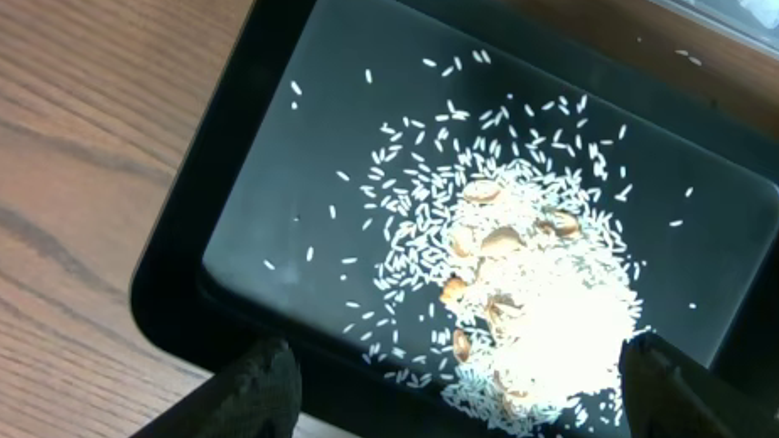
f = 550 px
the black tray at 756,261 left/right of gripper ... right
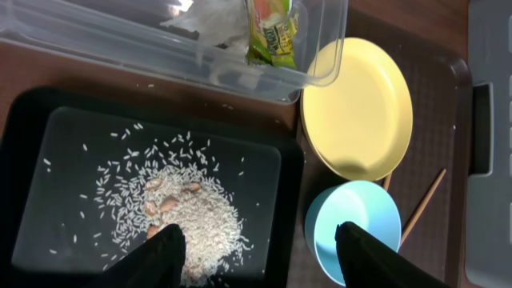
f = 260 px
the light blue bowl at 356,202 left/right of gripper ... right
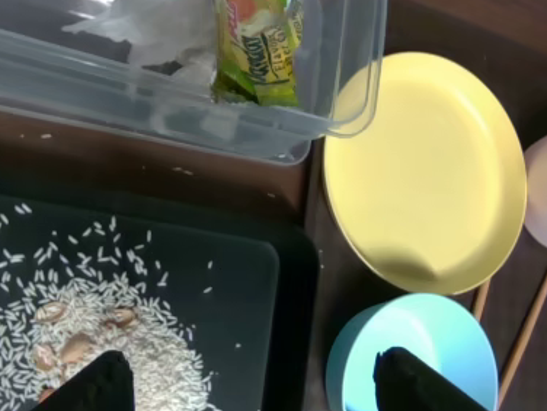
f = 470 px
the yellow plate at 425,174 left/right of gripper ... right
